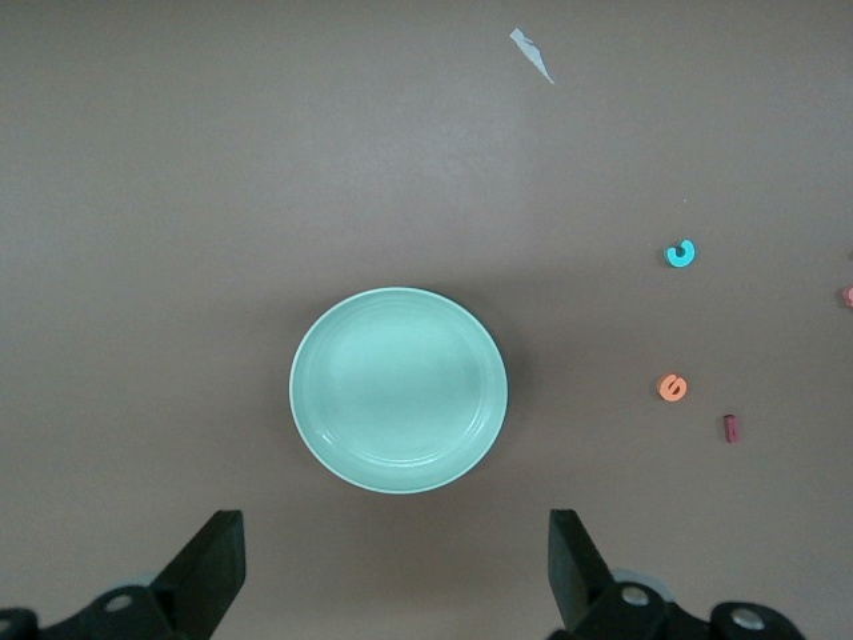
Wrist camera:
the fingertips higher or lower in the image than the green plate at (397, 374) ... lower
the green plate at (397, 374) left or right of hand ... left
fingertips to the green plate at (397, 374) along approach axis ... 32.3 centimetres
